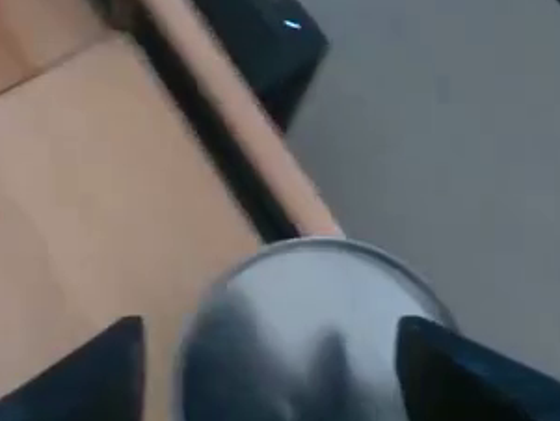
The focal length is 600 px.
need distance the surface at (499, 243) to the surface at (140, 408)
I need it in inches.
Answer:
48.6 inches
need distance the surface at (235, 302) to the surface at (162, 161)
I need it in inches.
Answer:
4.7 inches
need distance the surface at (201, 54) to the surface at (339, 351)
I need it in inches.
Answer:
7.5 inches
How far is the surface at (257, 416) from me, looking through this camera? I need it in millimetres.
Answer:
131 millimetres
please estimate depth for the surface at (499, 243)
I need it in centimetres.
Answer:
124.2 centimetres
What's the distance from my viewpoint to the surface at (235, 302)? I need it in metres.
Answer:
0.136 metres
